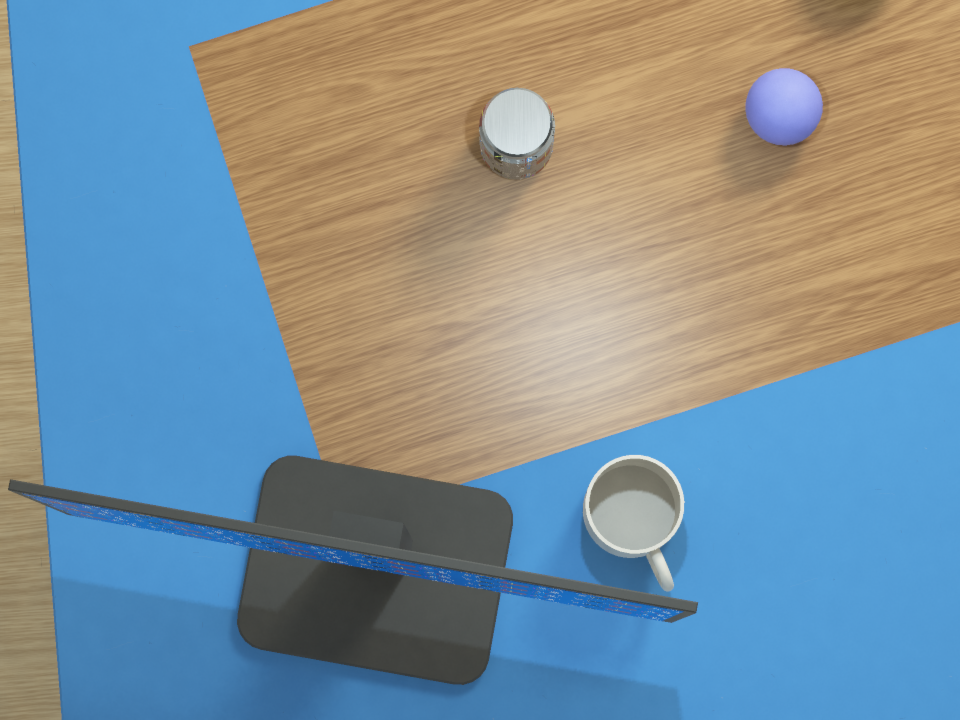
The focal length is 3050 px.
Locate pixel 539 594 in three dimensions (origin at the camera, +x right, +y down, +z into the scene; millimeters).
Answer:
(46, 183, 2382)

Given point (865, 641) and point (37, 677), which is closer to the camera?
point (865, 641)

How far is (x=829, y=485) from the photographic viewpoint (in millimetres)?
2644

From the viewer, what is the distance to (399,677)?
262.8 cm

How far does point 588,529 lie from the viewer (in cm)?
261.7

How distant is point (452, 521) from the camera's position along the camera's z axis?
8.636 ft

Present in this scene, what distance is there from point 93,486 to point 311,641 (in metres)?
0.23

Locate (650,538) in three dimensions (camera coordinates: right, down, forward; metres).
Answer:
(0.147, 0.154, 2.636)

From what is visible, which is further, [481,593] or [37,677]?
[37,677]

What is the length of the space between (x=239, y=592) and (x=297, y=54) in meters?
0.47

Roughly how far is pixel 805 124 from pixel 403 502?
1.559ft

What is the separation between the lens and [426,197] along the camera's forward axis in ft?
8.77

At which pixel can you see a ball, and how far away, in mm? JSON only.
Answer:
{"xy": [784, 106], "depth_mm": 2613}

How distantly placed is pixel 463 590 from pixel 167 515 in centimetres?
47.8

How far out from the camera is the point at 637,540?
8.647ft

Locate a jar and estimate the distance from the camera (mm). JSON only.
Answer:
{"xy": [516, 133], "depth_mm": 2571}

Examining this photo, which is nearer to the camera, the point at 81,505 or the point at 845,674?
the point at 81,505

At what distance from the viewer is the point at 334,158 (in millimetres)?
2677

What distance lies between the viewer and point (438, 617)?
2.62 m
